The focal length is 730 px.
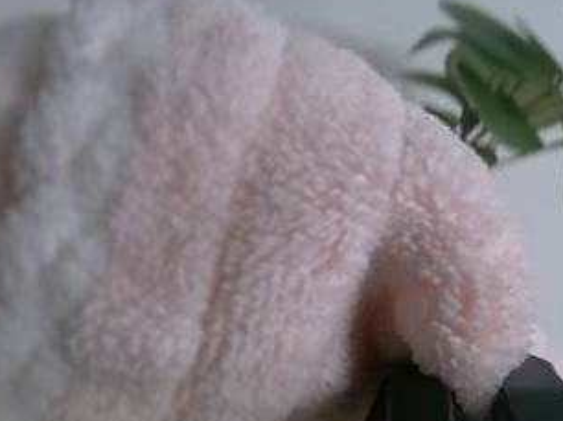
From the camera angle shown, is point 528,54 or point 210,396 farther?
point 528,54

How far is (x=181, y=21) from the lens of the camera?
7.6 centimetres

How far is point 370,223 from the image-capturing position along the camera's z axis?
2.92 inches

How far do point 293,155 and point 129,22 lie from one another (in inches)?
0.80

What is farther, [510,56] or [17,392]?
[510,56]

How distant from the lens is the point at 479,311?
7.2cm

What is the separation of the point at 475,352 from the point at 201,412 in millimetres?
29

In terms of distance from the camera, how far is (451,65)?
419 mm

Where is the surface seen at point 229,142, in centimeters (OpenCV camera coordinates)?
(-0.5, -0.6, 7.3)

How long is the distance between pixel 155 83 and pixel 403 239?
1.13 inches

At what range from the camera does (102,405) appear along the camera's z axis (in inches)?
2.86

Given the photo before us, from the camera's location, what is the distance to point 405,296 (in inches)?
2.95

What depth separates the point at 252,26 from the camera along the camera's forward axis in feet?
0.251

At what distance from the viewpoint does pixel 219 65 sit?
74 millimetres

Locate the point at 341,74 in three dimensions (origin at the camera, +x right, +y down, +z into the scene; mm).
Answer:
(6, -14, 78)

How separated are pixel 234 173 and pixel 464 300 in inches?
1.04
